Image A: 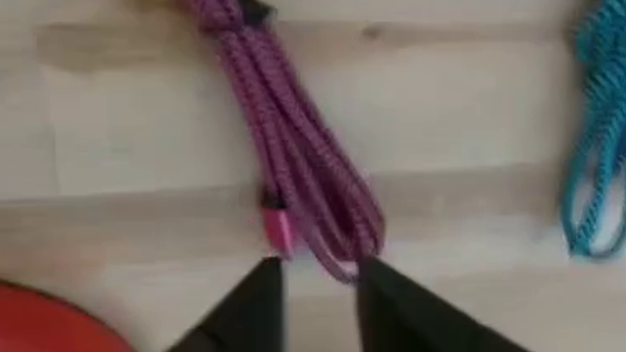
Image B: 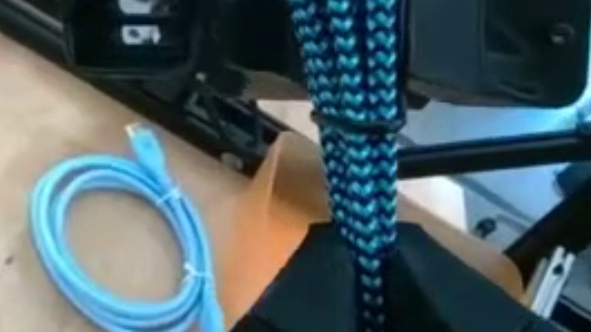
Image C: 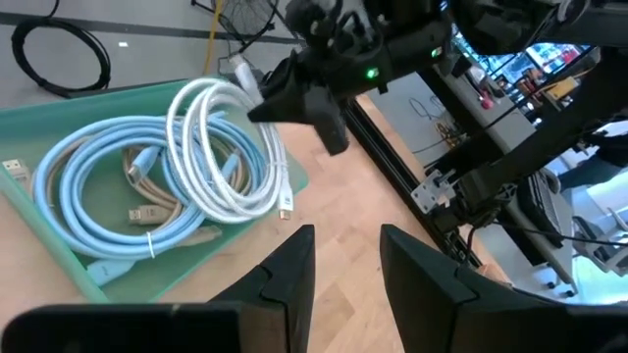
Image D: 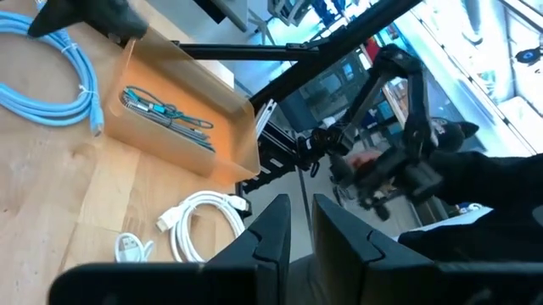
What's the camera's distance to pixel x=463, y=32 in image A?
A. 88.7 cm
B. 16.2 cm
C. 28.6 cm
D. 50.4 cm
B.
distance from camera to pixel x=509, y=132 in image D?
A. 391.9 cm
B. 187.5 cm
A.
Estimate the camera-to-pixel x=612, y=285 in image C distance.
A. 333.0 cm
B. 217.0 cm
A.
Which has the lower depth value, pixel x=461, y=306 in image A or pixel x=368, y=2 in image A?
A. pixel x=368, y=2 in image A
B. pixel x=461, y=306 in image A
A.
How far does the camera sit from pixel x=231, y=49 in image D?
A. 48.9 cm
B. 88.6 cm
A.
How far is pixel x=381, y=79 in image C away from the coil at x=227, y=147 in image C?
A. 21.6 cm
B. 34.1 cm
A.
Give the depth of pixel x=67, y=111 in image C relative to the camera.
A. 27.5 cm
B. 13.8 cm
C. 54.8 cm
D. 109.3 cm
A.
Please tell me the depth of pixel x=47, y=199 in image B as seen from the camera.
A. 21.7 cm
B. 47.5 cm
B.
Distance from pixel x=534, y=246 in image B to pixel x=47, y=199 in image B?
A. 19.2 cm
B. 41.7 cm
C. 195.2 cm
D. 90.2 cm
B.
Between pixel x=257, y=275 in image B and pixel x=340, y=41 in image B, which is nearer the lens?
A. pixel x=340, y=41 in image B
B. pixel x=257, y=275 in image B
A.
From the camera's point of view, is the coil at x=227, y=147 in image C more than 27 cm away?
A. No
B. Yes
B.
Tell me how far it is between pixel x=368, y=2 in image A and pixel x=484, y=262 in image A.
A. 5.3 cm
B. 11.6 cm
B.
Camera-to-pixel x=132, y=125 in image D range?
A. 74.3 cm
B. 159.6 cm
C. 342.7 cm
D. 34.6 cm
D.
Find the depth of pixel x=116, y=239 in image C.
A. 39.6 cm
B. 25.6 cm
B.
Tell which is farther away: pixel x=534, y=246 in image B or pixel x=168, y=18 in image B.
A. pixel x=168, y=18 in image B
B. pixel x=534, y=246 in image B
B.
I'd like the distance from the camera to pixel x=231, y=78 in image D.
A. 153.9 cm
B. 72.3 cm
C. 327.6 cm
B.
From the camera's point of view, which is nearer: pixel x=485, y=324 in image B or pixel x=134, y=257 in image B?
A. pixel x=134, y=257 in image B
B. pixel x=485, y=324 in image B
B.
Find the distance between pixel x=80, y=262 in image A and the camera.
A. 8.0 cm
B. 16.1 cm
B.
